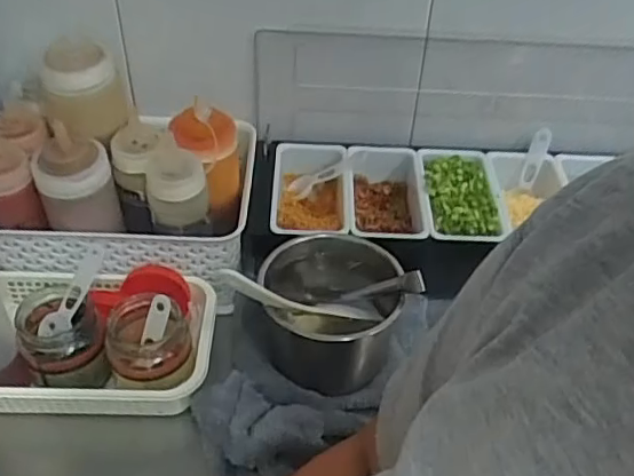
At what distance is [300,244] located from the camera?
584 millimetres

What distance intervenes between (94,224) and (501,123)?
1.407ft

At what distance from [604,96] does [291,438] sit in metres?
0.481

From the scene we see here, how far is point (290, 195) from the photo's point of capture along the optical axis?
70.2cm

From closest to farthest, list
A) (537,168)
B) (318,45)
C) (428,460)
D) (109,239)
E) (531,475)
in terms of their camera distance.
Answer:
(531,475)
(428,460)
(109,239)
(318,45)
(537,168)

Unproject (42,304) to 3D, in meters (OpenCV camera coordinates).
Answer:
(-0.232, 0.057, 0.553)

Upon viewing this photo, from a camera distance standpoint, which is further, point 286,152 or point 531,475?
point 286,152

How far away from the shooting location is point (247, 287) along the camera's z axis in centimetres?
49.3

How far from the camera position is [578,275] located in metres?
0.240

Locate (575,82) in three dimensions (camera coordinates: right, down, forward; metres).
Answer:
(0.265, -0.159, 0.669)

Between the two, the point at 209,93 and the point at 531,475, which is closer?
the point at 531,475

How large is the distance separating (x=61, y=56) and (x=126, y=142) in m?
0.090

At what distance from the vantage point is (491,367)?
250mm

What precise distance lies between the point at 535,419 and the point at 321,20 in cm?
47.2

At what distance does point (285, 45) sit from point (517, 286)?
0.457m

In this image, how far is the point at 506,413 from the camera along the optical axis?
0.227m

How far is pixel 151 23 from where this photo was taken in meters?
0.664

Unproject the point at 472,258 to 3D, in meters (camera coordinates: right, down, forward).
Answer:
(0.147, 0.019, 0.616)

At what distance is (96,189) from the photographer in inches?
21.97

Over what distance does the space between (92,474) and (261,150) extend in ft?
1.175

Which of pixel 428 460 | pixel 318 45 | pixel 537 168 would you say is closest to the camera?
pixel 428 460

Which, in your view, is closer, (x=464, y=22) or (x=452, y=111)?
(x=464, y=22)

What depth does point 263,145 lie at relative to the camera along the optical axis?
2.316 ft
